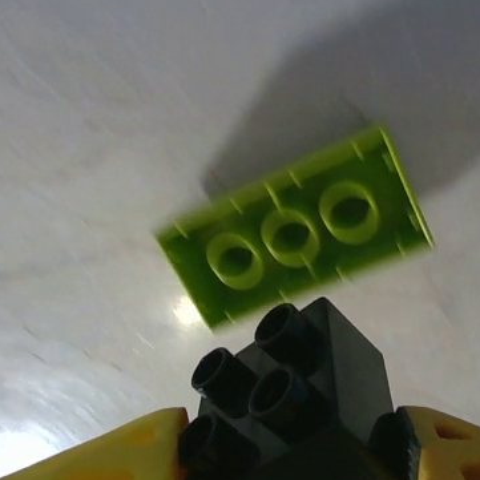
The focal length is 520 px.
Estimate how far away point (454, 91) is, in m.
0.14
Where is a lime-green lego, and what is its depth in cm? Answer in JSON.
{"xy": [339, 212], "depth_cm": 13.1}
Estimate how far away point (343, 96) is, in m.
0.14
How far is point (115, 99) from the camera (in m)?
0.14
